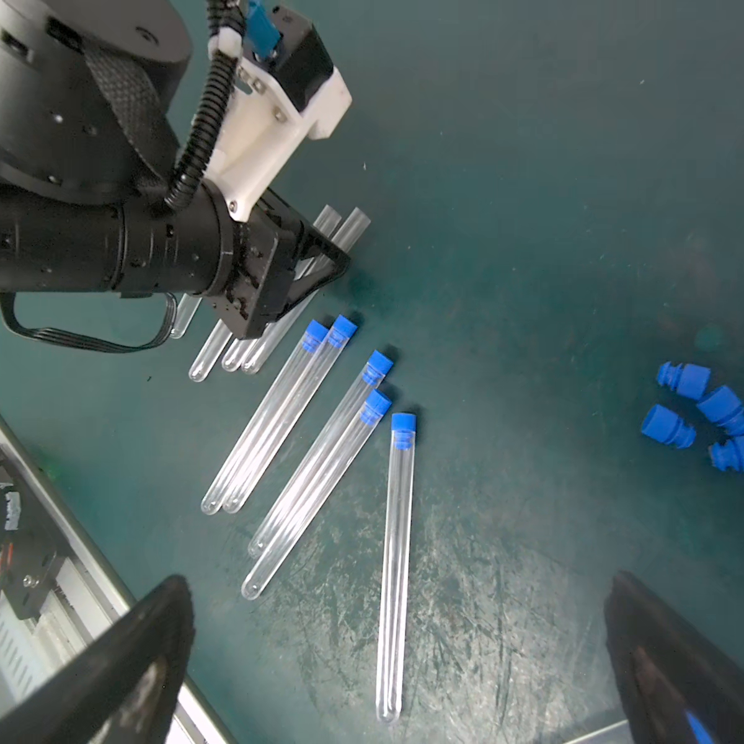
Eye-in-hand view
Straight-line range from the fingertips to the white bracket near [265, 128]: 203mm.
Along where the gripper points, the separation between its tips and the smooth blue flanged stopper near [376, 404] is 173mm.
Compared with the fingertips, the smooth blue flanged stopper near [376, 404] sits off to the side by 12mm to the left.
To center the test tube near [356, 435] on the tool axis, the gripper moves 26mm to the left and 80mm down.
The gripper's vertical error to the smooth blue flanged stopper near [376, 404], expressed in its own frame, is 58mm down.
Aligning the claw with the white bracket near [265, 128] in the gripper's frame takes 64mm to the left and 92mm up.
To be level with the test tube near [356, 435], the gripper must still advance 171mm.
